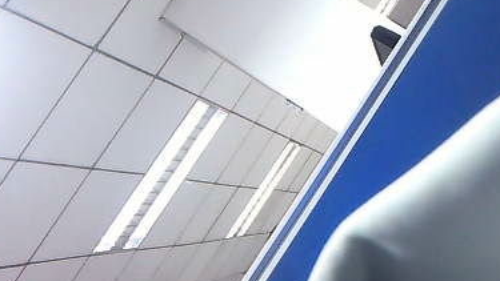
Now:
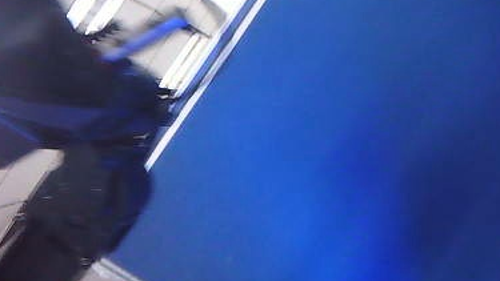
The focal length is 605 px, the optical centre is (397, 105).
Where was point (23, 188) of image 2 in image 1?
out of view
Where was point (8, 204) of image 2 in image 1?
out of view
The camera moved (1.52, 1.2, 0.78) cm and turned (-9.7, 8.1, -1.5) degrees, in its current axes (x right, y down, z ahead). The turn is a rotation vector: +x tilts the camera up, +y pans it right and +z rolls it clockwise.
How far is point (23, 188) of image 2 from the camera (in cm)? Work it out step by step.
Same point in image 1: out of view, so can't triangulate
Estimated depth ≈ 315.8 cm
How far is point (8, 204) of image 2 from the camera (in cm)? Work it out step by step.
Same point in image 1: out of view, so can't triangulate
Estimated depth ≈ 309.8 cm
